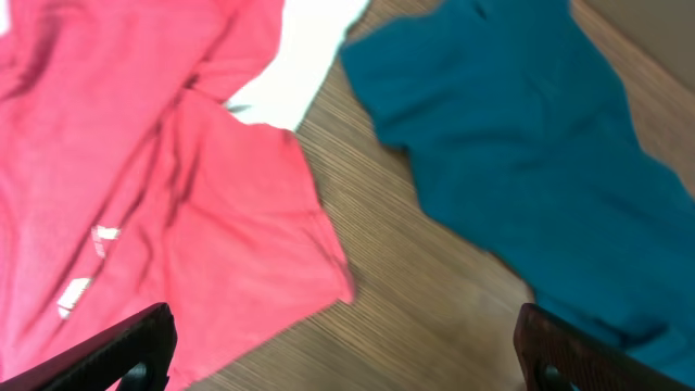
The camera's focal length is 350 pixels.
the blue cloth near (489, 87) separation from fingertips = 236 mm
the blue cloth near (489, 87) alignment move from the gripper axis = 108 mm to the right, then 29 mm up
